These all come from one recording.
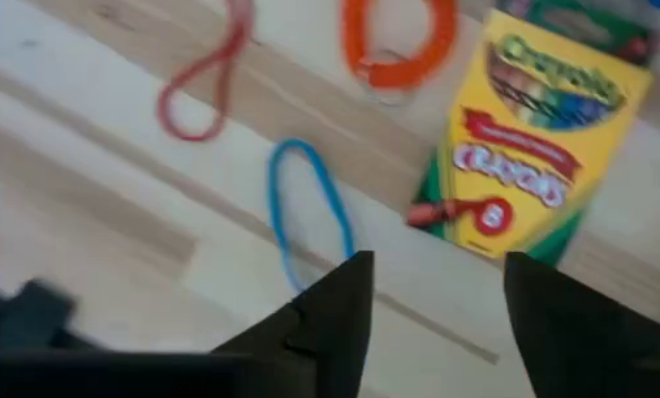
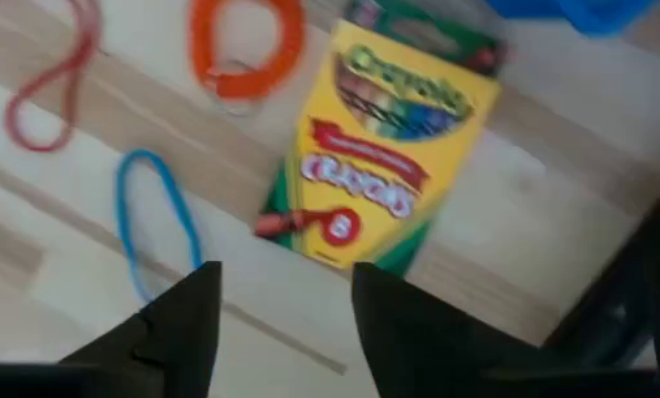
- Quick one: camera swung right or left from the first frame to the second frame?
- Right.
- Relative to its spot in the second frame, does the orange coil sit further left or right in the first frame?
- Right.
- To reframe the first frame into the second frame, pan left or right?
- Right.
